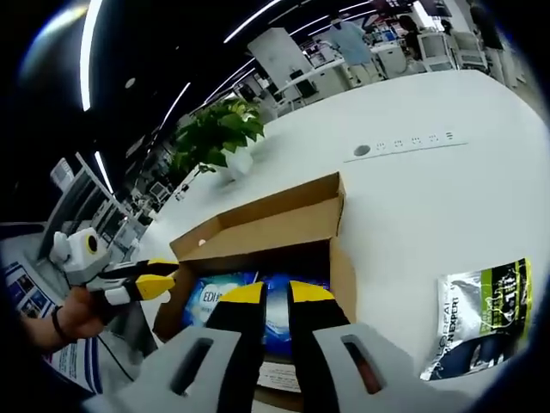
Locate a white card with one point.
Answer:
(279, 374)

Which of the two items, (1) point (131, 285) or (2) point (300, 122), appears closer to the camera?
(1) point (131, 285)

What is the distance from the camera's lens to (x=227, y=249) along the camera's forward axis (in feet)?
0.86

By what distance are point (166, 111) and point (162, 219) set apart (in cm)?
526.6

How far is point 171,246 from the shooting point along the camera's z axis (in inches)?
11.73

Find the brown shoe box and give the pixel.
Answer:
(265, 229)

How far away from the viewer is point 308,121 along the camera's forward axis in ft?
2.21

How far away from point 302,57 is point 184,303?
5.69 metres

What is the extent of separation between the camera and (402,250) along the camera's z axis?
0.18 meters

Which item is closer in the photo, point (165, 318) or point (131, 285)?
point (131, 285)

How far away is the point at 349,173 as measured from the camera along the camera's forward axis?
1.095ft

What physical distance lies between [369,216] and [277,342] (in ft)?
0.69

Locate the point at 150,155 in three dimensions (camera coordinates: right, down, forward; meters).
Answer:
(-4.073, -1.564, 4.741)

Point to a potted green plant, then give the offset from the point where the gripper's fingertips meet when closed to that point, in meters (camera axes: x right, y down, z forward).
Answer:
(219, 134), offset (-0.190, -0.273, 0.400)

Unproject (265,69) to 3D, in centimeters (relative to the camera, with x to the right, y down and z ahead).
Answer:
(-29.3, -398.6, 431.9)

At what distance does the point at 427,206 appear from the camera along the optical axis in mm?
188

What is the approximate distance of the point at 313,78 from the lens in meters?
2.40

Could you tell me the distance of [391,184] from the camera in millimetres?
253

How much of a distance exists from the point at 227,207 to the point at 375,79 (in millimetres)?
2582

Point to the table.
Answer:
(430, 198)

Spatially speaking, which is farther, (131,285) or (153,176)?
(153,176)
